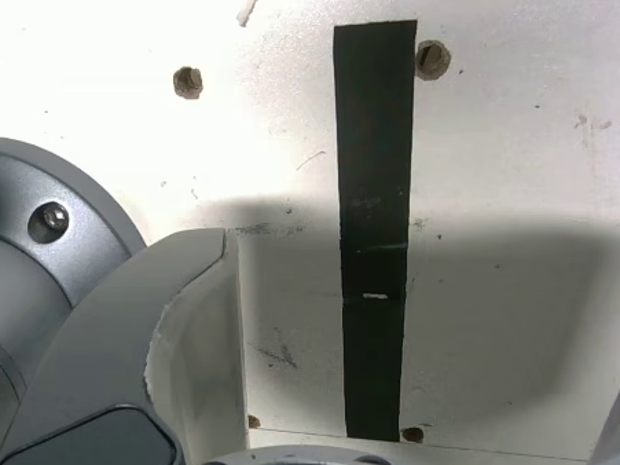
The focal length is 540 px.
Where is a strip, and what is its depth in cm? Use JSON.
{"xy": [373, 229], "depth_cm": 16.1}
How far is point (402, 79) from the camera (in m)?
0.137
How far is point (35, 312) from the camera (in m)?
0.162
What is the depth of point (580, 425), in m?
0.184
